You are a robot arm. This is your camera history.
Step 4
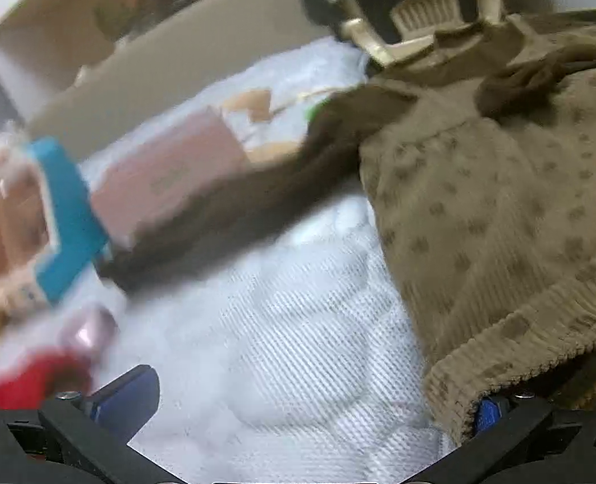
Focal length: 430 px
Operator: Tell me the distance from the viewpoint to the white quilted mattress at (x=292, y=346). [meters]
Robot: 0.222 meters
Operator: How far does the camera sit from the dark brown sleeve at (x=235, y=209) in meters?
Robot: 0.345 meters
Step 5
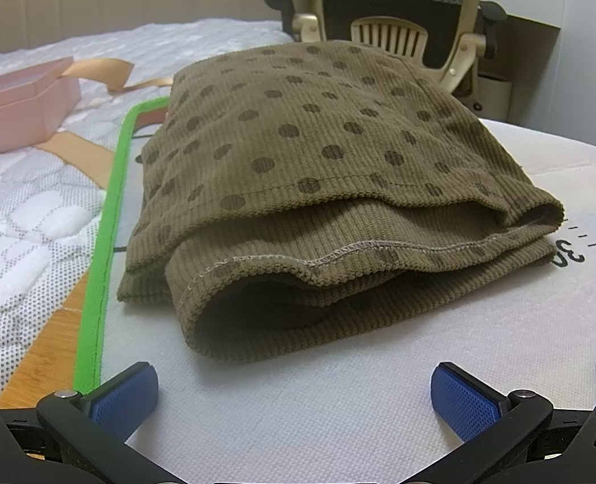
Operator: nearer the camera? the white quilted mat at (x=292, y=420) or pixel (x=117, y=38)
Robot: the white quilted mat at (x=292, y=420)
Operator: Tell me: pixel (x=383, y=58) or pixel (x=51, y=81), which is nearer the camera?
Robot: pixel (x=383, y=58)
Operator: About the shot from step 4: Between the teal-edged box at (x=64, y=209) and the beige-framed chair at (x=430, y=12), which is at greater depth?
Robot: the beige-framed chair
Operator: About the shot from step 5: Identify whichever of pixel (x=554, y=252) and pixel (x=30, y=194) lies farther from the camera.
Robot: pixel (x=30, y=194)
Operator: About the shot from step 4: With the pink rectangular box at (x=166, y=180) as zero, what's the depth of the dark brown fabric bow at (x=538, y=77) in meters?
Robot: -0.252 meters
